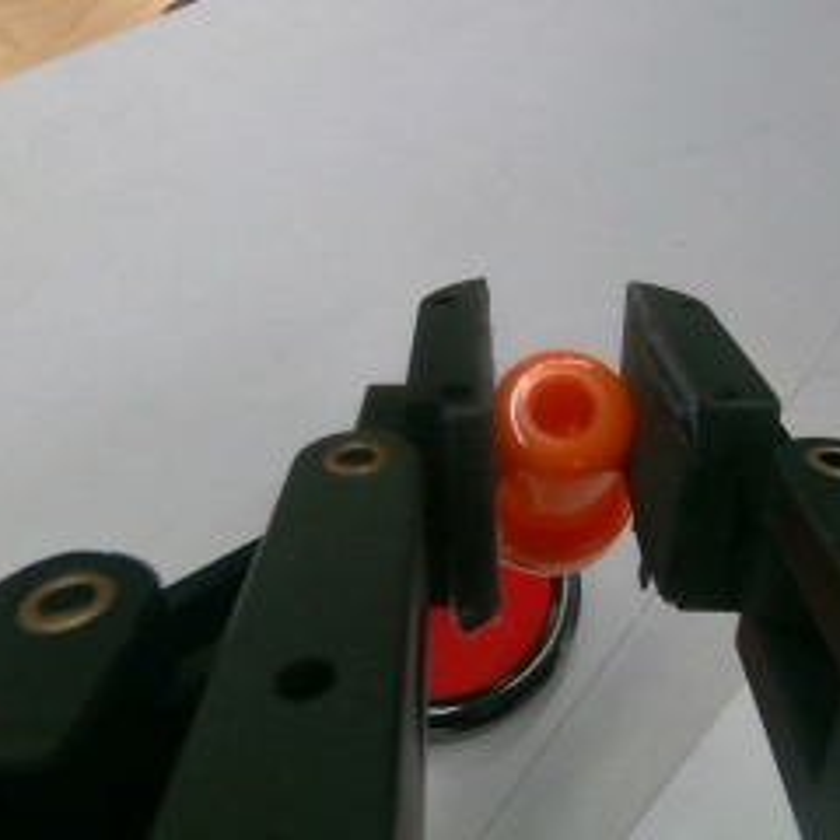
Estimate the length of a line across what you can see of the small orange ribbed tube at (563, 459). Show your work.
Actual span ≈ 3.1 cm
Opposite edges: (563, 351), (563, 572)
Span in the image = 572 − 351 = 221 px
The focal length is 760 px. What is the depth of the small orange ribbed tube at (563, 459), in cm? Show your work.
Depth = focal length × actual span / span in the image = 760 × 3.1 / 221 = 10.7 cm
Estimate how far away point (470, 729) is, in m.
0.158
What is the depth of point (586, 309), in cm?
24.4
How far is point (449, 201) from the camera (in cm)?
26.7
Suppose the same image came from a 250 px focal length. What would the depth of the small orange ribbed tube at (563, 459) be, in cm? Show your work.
Depth = focal length × actual span / span in the image = 250 × 3.1 / 221 = 3.5 cm
